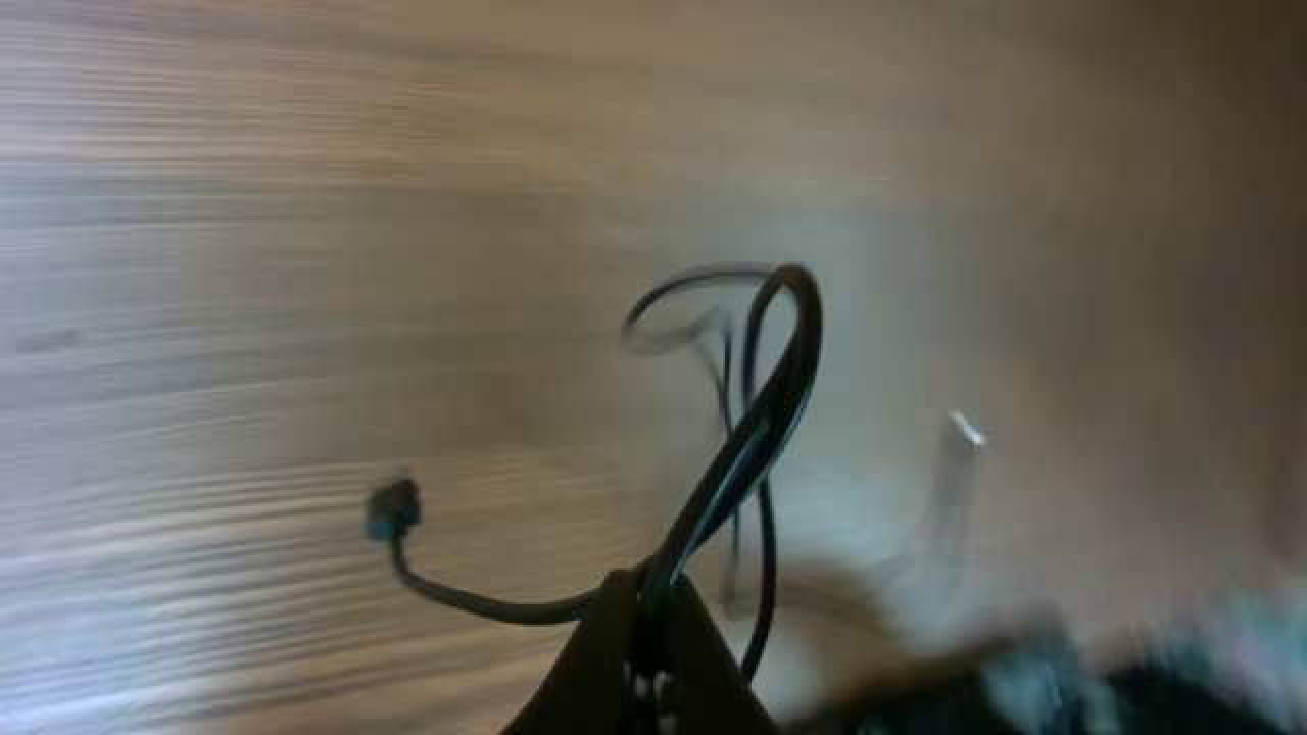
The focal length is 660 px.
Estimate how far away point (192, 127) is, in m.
0.248
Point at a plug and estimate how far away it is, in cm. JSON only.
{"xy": [393, 501], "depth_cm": 30.6}
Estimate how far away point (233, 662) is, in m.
0.291
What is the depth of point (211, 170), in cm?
25.3
